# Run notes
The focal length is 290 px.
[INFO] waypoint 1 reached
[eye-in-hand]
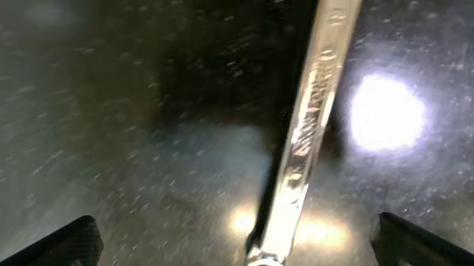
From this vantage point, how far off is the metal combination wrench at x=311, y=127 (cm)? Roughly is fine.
Roughly 11 cm
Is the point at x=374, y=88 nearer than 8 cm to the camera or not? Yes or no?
No
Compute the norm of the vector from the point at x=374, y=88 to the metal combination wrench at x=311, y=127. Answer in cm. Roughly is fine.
Roughly 3 cm
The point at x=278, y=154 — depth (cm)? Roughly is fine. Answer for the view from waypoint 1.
Roughly 12 cm
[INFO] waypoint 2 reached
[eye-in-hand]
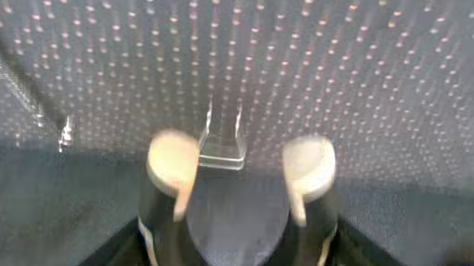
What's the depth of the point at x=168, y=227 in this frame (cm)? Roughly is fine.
Roughly 8 cm
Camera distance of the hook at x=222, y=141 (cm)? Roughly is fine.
Roughly 35 cm
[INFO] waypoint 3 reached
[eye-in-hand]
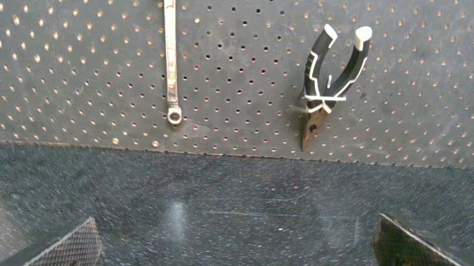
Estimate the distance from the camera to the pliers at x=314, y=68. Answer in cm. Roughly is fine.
Roughly 28 cm
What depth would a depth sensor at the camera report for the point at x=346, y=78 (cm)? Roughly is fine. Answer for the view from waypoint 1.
Roughly 11 cm
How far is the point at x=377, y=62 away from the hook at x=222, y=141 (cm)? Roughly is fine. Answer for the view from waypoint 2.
Roughly 19 cm
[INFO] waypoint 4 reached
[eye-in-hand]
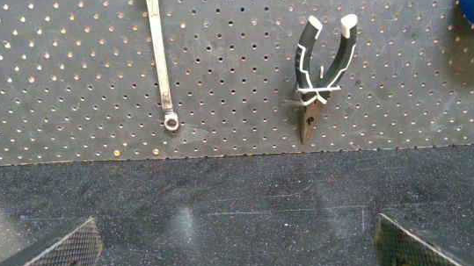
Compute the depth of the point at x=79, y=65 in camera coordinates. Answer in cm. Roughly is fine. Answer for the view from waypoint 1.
Roughly 11 cm
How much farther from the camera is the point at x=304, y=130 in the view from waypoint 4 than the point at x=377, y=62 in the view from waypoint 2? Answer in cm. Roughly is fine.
16 cm
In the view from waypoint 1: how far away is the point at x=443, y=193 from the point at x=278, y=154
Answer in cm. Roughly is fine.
Roughly 7 cm
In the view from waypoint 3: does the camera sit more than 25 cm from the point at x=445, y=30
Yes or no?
Yes
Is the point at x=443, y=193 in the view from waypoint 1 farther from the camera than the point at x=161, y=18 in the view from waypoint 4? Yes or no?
No
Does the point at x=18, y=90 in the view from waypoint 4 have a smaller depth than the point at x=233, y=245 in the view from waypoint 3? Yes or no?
No
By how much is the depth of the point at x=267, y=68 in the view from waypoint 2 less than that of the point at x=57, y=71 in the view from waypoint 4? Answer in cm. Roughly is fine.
10 cm
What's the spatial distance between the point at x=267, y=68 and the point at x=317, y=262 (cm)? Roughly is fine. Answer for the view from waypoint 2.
Roughly 16 cm
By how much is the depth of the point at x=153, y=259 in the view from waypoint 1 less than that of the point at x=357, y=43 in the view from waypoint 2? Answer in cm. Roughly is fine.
3 cm
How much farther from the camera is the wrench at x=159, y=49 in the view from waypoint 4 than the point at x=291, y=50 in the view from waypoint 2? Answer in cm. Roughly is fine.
11 cm
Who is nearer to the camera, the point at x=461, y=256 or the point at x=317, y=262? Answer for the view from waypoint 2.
The point at x=317, y=262
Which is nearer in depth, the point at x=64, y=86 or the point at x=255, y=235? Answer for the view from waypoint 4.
The point at x=255, y=235
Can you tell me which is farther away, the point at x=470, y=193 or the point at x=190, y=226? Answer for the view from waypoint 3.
The point at x=470, y=193
